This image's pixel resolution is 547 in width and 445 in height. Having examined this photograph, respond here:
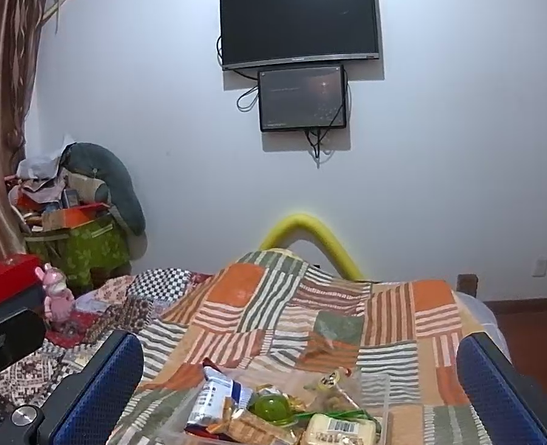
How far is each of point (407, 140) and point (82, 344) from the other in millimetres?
1544

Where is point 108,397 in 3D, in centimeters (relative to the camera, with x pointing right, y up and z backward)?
(-4.4, -4.5, -8.5)

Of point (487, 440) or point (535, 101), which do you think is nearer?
point (487, 440)

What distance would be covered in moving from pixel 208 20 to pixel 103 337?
5.000ft

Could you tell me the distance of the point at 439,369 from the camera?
0.602 meters

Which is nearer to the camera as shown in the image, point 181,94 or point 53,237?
point 53,237

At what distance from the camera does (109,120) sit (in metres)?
1.942

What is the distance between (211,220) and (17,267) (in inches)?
41.05

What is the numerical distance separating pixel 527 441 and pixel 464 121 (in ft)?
5.786

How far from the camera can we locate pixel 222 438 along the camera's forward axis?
0.367 m

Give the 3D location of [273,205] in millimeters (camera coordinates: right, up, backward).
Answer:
(1, 83, -1846)

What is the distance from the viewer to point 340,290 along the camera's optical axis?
1.038m

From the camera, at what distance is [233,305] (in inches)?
37.05

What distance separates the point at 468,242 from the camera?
166.6 cm

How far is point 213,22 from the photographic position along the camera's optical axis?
66.38 inches

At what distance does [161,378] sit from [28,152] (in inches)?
79.10

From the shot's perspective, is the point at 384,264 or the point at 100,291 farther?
the point at 384,264

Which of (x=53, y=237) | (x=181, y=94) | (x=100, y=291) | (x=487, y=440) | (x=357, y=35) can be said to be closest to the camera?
(x=487, y=440)

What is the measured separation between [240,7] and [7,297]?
5.124ft

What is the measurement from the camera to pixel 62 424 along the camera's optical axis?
66 mm

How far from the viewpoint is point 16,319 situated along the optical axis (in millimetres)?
124

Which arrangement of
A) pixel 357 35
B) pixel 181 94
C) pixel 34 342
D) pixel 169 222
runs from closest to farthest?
pixel 34 342 < pixel 357 35 < pixel 181 94 < pixel 169 222

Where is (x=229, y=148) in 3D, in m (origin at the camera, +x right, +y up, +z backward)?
(-0.219, 0.362, -1.827)
